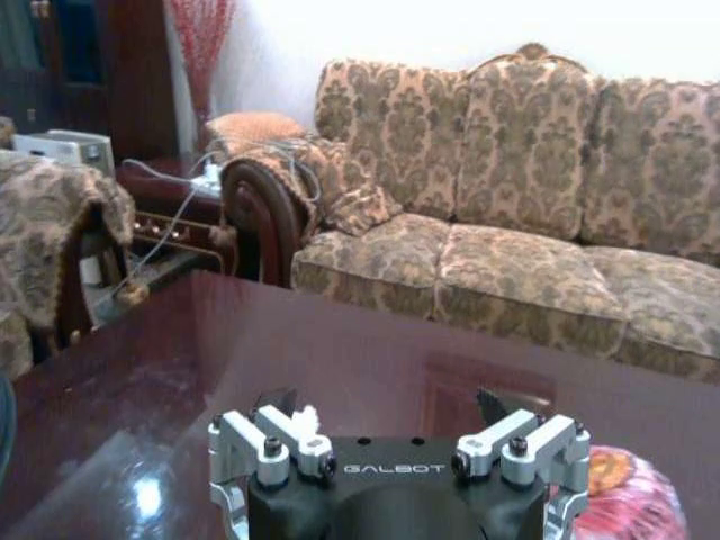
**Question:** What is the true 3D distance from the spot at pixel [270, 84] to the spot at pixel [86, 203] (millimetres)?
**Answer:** approximately 1378 millimetres

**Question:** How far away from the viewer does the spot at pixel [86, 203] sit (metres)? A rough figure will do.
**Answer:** approximately 1.03 metres

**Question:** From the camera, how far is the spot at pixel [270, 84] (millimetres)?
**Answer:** approximately 2194 millimetres

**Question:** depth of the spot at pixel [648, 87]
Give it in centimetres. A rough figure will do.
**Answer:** approximately 146 centimetres

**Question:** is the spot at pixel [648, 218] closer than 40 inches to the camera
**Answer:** no

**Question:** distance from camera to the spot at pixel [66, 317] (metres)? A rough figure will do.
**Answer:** approximately 1.04 metres

